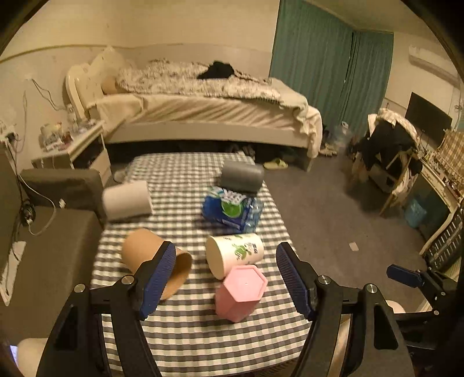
If x-coordinates increased from the right edge toward the left edge, would the pink cup at <240, 291> have a lower x-coordinate than the brown paper cup at <142, 244>?
Answer: yes
If the image is given a quarter turn clockwise, would the brown paper cup at <142, 244> end up above or below the blue bottle at <239, 211>?
Answer: above
Ranking the objects by how close they appear to the image's bottom edge, closest first, does the pink cup at <240, 291> rank above the blue bottle at <239, 211>?
Answer: yes
